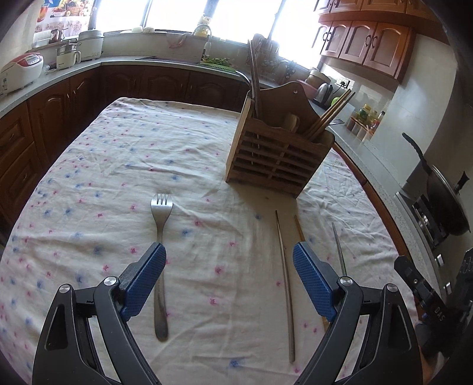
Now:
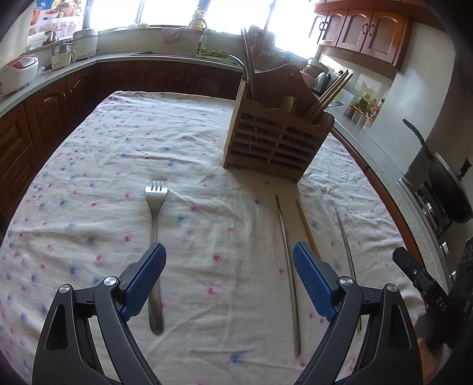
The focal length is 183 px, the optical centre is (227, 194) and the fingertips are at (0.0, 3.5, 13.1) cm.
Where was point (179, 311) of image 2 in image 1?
[182, 319]
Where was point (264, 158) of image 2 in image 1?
[265, 174]
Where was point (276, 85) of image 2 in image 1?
[280, 103]
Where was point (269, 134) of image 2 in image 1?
[271, 152]
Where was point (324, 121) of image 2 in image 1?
[325, 140]
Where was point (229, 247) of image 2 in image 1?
[230, 261]
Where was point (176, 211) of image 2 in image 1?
[181, 225]
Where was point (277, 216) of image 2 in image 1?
[276, 231]
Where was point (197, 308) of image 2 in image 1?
[199, 317]
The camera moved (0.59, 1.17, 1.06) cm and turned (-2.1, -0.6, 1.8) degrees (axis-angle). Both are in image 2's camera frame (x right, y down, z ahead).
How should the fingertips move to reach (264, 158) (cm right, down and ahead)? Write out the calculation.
Match in image 1: (265, 174)
Lens distortion: small
Without the rotation = (265, 174) rotated by (2.1, 0.6, -1.8) degrees = (266, 166)
Shift in y = 166 − 158 = 8 px, too small to triangulate
Depth by eye ≈ 28.6 cm
Right of the camera ≈ 6.0 cm
Down from the camera ≈ -5.7 cm
Offset = (right, down, depth) − fingertips = (6.0, -5.7, 28.6) − (0.0, 3.5, 13.1) = (6.0, -9.2, 15.5) cm
Is that point where the fingertips would close? no
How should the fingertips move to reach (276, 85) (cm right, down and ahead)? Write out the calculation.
Match in image 1: (280, 103)
Lens distortion: too large to triangulate
Depth by eye ≈ 24.7 cm
Right of the camera ≈ 7.8 cm
Down from the camera ≈ -17.3 cm
Offset = (right, down, depth) − fingertips = (7.8, -17.3, 24.7) − (0.0, 3.5, 13.1) = (7.8, -20.8, 11.6) cm
Is that point where the fingertips would close? no
